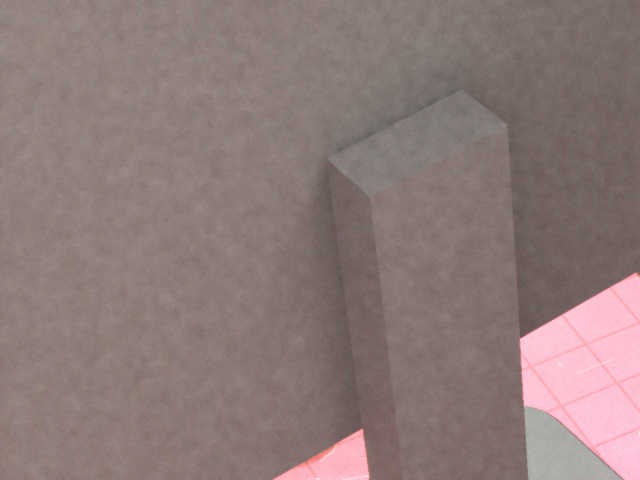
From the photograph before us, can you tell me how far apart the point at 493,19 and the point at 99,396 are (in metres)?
0.180

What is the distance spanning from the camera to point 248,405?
74.0 centimetres

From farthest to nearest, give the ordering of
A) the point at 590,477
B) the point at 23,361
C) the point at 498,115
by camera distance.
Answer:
the point at 590,477, the point at 498,115, the point at 23,361

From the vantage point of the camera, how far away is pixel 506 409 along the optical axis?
78.2cm

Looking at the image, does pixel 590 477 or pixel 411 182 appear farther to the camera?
pixel 590 477

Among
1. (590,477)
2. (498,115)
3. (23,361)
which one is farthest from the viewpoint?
(590,477)

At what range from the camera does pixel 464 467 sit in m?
0.786

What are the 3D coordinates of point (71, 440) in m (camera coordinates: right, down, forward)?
(-0.081, 0.066, 0.699)

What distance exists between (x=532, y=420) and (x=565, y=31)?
0.920 feet

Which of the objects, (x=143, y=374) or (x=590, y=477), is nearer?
(x=143, y=374)

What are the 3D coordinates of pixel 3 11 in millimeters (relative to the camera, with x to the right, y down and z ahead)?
(-88, -63, 593)

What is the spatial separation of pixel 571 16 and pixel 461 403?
0.472ft

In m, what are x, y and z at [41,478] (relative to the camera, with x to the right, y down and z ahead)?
(-0.091, 0.078, 0.700)

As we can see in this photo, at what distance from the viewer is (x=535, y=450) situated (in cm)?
95.2

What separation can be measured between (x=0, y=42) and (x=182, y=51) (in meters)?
0.063

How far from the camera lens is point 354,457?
97.4 centimetres

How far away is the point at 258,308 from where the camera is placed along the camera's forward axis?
2.351ft

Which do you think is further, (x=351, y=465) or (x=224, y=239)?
(x=351, y=465)

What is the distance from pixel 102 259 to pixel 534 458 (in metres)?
0.341

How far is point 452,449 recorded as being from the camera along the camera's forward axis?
77.6 cm

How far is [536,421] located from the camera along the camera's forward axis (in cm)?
96.5

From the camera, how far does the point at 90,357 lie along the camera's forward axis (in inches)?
26.91

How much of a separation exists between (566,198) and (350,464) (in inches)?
9.32
